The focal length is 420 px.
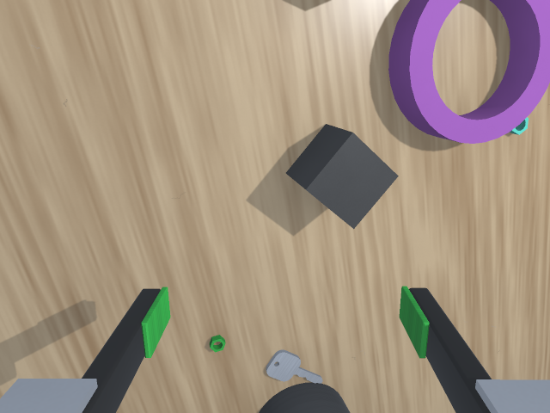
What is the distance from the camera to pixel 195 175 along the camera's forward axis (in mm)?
252

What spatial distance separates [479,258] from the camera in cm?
33.0

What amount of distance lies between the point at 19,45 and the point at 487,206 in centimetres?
32.1

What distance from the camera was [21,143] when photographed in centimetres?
22.3

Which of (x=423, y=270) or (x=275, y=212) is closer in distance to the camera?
(x=275, y=212)

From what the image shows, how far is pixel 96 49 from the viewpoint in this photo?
0.718 feet

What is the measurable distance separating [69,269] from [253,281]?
115 mm

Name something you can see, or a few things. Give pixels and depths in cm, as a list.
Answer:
- nut [219,346]: 29.0 cm
- key [289,367]: 31.1 cm
- cube [342,174]: 23.2 cm

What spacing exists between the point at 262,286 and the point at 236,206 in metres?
0.062

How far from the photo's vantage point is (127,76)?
22.6cm

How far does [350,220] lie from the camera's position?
243 mm

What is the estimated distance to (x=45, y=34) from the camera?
0.211m

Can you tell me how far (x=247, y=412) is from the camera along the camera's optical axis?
317 millimetres

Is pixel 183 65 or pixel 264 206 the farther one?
pixel 264 206

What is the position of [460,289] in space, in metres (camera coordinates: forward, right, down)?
(0.335, 0.149, 0.067)

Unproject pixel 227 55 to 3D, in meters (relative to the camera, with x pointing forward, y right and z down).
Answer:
(0.236, -0.027, -0.086)

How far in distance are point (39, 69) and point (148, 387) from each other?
0.212 meters

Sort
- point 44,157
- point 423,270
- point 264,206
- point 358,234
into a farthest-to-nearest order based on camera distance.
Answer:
point 423,270
point 358,234
point 264,206
point 44,157
